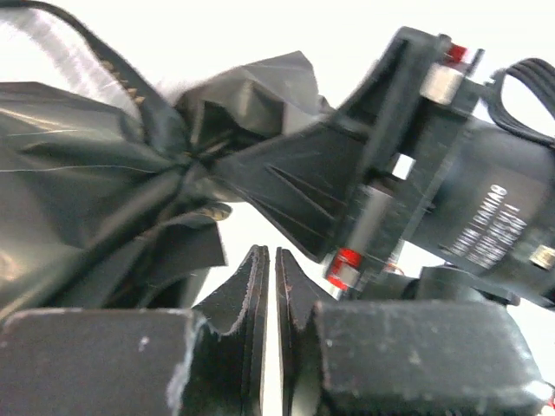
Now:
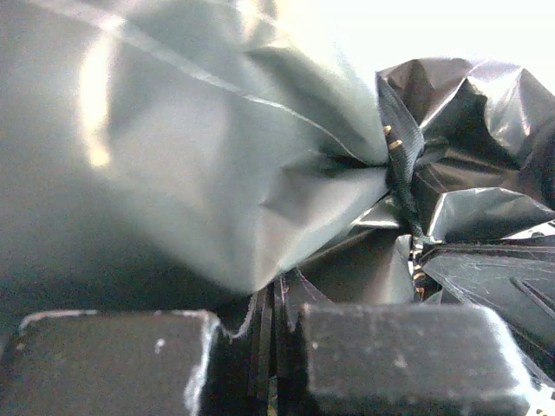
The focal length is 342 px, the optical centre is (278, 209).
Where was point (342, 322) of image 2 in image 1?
on the gripper
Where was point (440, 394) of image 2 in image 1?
on the gripper
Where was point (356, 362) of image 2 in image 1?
on the gripper
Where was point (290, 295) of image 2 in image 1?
on the gripper
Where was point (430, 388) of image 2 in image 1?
on the gripper
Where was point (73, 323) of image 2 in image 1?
on the gripper
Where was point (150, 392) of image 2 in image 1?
on the gripper
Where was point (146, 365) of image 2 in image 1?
on the gripper
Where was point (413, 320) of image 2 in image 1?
on the gripper
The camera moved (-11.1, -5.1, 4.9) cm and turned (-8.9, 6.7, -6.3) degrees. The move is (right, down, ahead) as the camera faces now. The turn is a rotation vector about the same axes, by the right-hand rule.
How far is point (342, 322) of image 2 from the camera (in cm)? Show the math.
In image 1: it moves with the camera, so can't triangulate
Depth by eye ~ 3.3 cm
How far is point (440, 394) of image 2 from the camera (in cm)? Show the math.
In image 1: it moves with the camera, so can't triangulate
Depth by eye ~ 2.9 cm
